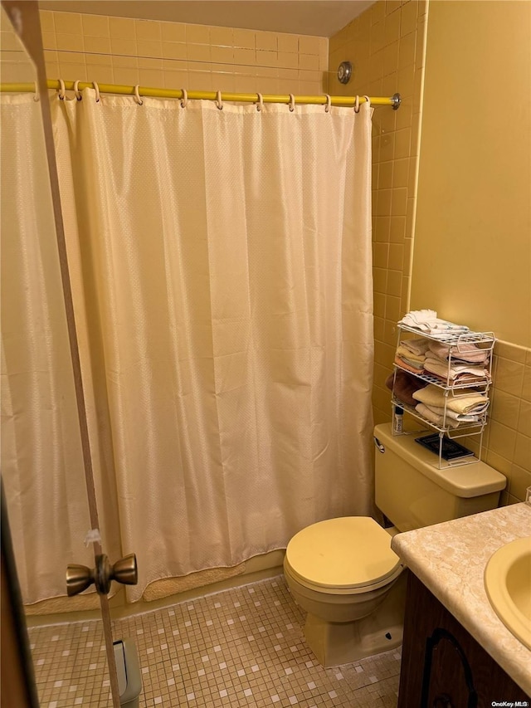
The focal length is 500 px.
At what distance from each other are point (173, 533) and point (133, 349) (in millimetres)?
785

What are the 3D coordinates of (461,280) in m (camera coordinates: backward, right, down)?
(-1.68, 0.66, -0.25)

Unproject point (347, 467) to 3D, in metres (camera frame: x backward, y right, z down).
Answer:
(-2.21, 0.36, 0.50)

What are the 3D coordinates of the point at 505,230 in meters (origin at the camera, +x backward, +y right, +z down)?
(-1.48, 0.71, -0.37)

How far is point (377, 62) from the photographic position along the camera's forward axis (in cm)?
199

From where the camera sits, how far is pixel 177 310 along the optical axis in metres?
1.83

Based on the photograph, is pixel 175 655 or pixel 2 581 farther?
pixel 175 655

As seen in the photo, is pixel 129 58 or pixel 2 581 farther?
pixel 129 58

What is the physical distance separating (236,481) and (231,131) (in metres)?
1.34

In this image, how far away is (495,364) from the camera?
155 centimetres

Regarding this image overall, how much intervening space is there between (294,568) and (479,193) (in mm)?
1353

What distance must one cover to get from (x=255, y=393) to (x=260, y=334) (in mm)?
240

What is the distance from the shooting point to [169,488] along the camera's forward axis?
198 cm

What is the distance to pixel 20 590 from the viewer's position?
0.67 metres

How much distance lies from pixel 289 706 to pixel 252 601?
1.61 feet

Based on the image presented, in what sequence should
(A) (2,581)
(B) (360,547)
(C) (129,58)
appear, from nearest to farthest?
(A) (2,581)
(B) (360,547)
(C) (129,58)

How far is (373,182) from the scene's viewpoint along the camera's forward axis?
212 cm

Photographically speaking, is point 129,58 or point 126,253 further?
point 129,58

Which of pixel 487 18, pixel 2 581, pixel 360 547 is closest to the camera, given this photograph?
pixel 2 581

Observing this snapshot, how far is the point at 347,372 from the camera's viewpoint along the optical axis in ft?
6.88

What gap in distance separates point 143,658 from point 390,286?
5.63 ft

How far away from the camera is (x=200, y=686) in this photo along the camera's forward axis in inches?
68.5

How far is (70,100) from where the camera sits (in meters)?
1.58
